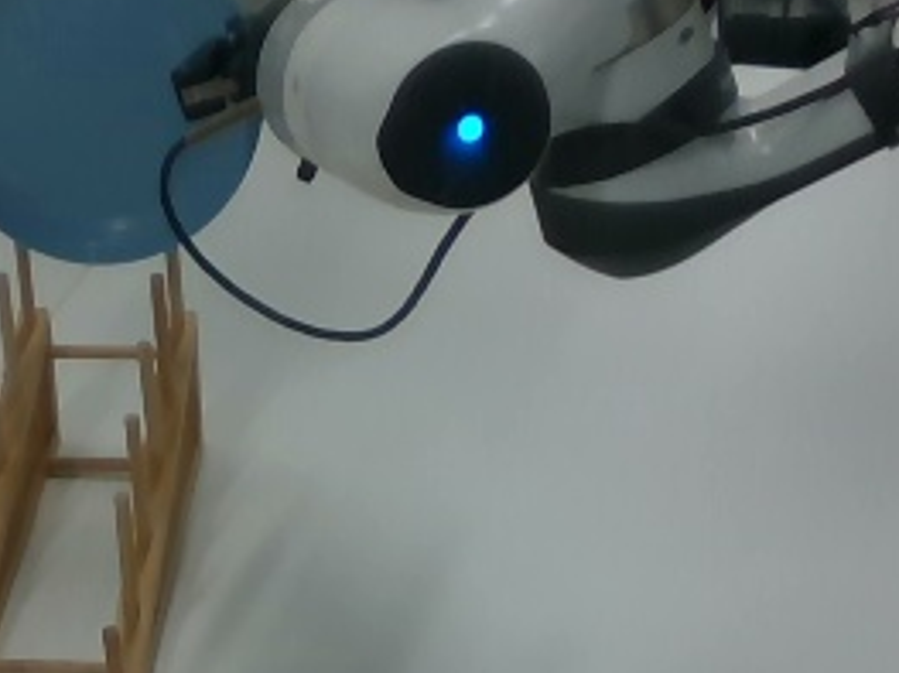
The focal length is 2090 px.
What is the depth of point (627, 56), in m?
0.896
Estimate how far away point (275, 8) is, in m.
1.036
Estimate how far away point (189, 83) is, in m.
1.097
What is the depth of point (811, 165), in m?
0.917
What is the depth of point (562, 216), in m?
0.954
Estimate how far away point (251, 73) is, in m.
1.042
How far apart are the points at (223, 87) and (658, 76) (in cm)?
26.5
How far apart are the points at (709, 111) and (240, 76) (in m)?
0.253
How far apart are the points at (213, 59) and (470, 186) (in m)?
0.292
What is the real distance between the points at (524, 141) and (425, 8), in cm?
7.4
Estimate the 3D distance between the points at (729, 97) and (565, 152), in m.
0.077
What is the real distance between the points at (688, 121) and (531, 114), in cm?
9.5
